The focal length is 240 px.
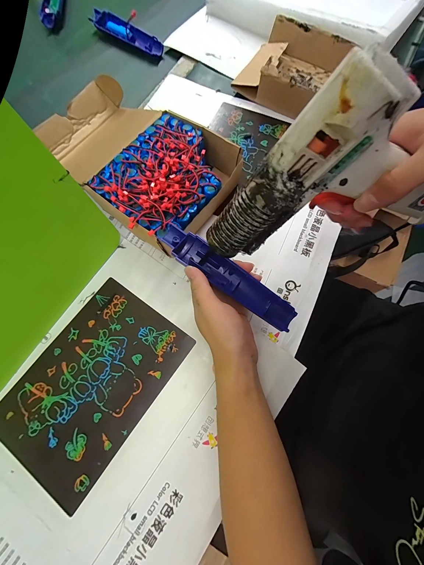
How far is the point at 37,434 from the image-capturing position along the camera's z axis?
27.2 centimetres

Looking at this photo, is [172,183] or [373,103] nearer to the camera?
[373,103]

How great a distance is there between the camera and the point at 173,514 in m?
0.246

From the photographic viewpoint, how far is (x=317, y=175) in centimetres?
17.2

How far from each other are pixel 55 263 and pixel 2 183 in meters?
0.227

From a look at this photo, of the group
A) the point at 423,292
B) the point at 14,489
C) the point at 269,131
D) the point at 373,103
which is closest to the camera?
the point at 373,103

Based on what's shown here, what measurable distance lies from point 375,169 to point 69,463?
39.5 centimetres

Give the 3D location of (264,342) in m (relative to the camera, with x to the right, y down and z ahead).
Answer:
(0.065, 0.074, 0.301)

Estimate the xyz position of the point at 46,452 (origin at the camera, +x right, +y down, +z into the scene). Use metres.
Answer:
(-0.180, 0.186, 0.267)

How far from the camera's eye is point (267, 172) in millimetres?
176

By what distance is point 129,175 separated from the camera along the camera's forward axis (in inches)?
12.55

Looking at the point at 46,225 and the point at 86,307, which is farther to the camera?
the point at 46,225

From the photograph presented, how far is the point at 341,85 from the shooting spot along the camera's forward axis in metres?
0.132

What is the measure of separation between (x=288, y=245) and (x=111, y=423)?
30.8 cm

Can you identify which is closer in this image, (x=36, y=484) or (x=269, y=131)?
(x=36, y=484)

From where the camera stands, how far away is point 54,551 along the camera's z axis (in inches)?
9.51

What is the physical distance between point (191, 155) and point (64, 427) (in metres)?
0.359

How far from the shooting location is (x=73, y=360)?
0.296 m

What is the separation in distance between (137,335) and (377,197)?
28.1cm

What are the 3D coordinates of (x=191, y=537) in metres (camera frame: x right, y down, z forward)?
(-0.021, 0.253, 0.242)

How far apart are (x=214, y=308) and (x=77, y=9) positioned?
28.36 inches

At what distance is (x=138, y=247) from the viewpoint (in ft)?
1.128

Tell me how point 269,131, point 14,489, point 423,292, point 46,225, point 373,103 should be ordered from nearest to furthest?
point 373,103 → point 14,489 → point 269,131 → point 46,225 → point 423,292
